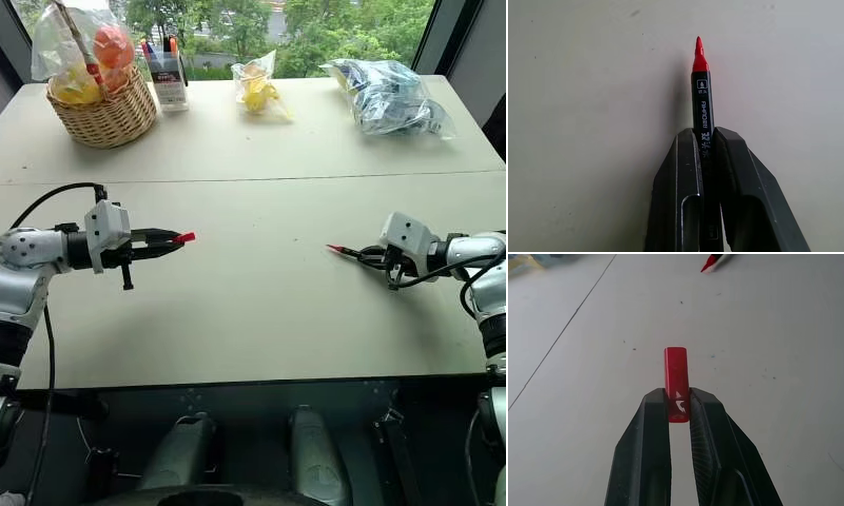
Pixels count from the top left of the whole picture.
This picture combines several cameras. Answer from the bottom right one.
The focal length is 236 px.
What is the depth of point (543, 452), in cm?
18.8
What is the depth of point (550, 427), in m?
0.203
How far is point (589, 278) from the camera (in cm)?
36.6
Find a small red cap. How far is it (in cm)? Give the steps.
Location: (676, 382)
Endpoints: (676, 346), (678, 422)
Size in pixels = √((678 - 676)² + (422 - 346)²) = 76 px
Physical size ≈ 3.4 cm
Distance from the camera = focal length · physical size / size in pixels = 236 · 3.4 / 76 = 10.6 cm
